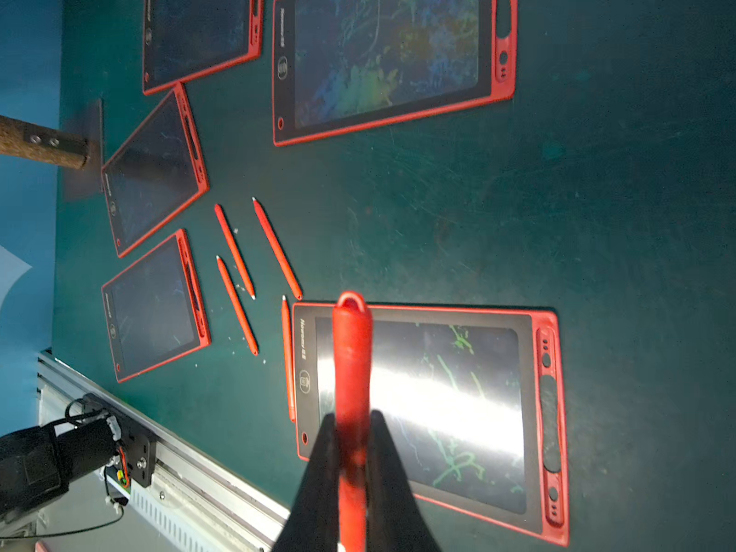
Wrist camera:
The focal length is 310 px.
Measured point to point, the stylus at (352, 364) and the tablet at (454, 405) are 19.5cm apart.
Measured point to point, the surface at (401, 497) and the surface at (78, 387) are 68.9cm apart.
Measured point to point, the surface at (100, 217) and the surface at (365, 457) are 59.8cm apart.
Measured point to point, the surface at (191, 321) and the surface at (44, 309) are 44.3cm apart.
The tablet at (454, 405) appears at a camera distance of 25.1cm.
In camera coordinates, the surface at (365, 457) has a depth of 8.8cm.
